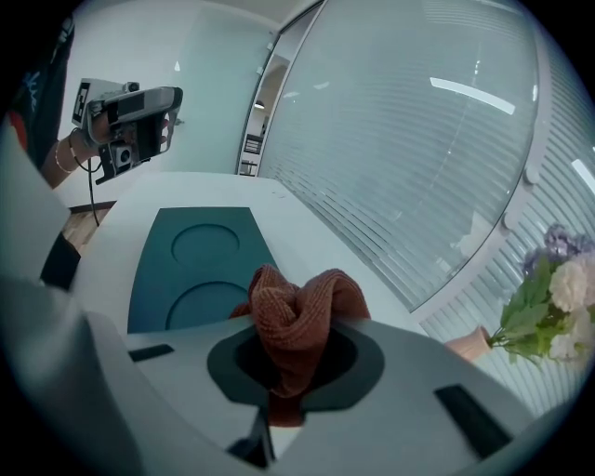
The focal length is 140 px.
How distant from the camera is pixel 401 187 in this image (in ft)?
0.924

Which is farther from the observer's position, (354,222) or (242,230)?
(354,222)

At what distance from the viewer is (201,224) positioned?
167 millimetres

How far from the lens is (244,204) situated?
385 mm

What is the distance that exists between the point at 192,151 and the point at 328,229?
174.2cm

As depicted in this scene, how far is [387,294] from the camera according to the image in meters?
0.282

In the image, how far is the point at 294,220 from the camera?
39.9 centimetres

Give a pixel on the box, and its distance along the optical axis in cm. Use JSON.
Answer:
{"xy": [201, 271], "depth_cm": 12.0}

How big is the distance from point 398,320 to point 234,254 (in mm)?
324

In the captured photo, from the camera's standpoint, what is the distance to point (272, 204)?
44.4 centimetres

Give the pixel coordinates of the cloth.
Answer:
(298, 312)

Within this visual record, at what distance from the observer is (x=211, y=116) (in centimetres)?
109.6

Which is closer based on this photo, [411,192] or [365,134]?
[411,192]

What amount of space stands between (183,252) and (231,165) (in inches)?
72.65

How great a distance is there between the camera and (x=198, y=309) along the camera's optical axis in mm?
94

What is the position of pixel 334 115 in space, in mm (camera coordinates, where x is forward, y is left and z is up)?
(404, -128, 435)

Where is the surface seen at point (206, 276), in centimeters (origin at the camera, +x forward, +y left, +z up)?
(11.8, 8.7, -3.8)

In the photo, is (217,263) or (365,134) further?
(365,134)

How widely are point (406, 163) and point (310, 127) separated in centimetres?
43.5
